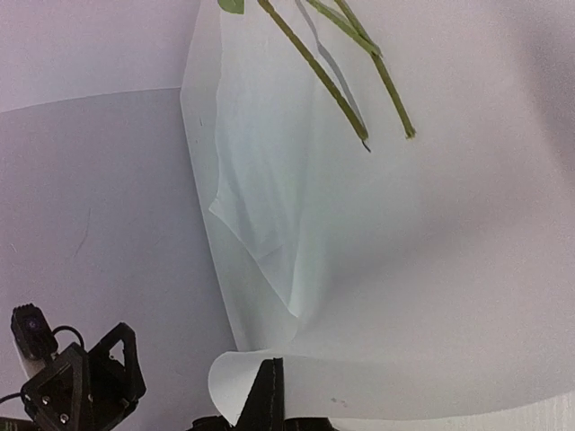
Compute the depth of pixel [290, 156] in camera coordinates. In this image, the depth of pixel [290, 156] is roughly 28.1cm.
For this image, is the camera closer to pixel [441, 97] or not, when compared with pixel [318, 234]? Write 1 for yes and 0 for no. 1
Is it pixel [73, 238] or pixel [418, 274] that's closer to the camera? When pixel [73, 238] and pixel [418, 274] are compared by distance to the camera, the closer is pixel [418, 274].
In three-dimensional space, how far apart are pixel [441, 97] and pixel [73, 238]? The distance separating pixel [441, 97] and pixel [73, 238] is roughly 69.8cm.
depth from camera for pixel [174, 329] The range from the camera to pixel [174, 329] is 59.8cm.
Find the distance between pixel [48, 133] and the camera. The camera sees pixel [48, 133] at a depth of 61.3cm.
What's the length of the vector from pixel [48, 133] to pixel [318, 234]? Pixel [48, 133] and pixel [318, 234] are 75.0cm apart.
